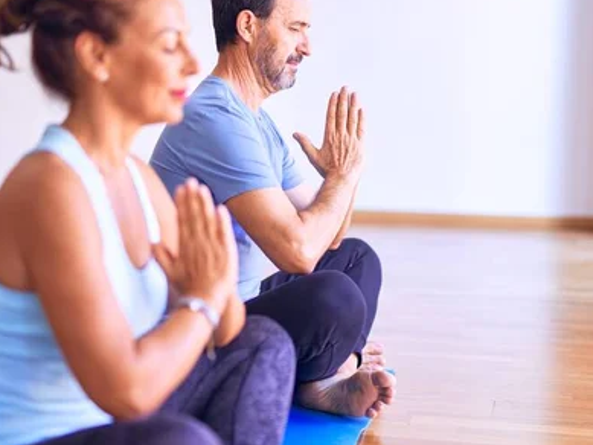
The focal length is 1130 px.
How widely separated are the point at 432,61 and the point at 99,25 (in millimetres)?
5363

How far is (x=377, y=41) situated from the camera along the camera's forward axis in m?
6.64

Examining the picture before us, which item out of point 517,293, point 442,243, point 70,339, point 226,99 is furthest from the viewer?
point 442,243

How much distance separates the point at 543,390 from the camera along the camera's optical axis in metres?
2.94

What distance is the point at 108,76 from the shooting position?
1.42 meters

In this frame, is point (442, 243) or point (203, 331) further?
point (442, 243)

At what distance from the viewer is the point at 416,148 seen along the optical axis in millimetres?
6673

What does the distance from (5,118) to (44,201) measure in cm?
606

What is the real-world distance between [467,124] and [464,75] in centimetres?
28

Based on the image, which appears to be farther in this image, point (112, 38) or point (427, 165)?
point (427, 165)

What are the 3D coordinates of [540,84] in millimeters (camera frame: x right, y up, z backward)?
(1405, 795, -6490)

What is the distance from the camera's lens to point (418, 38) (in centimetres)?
660

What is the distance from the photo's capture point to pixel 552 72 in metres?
6.47

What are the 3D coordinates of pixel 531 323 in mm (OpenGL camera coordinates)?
(788, -340, -3798)

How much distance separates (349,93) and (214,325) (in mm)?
1102

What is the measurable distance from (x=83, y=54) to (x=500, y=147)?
17.7 feet

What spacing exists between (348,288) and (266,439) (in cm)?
69

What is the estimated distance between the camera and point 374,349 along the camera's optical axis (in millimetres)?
2696

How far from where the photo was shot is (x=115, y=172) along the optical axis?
58.5 inches

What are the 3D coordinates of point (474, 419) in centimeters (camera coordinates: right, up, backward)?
(42, -46, -266)

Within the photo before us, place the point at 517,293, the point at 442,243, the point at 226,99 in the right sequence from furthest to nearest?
the point at 442,243, the point at 517,293, the point at 226,99

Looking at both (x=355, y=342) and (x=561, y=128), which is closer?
(x=355, y=342)

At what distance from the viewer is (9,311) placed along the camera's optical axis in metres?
1.36
